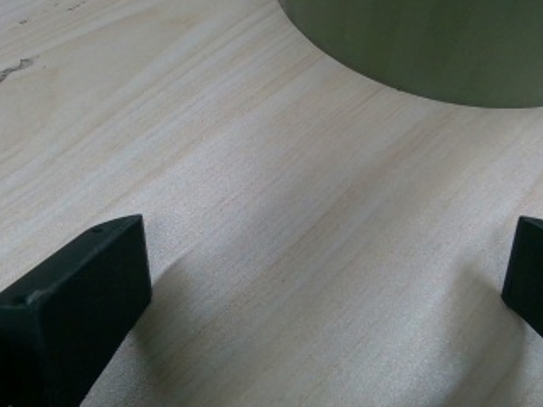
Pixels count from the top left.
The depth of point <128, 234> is 0.077 metres.
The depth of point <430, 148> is 0.115 metres.
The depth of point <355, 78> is 0.130 metres.
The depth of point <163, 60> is 0.138 metres.
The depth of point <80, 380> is 0.063 metres.
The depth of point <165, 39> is 0.143 metres.
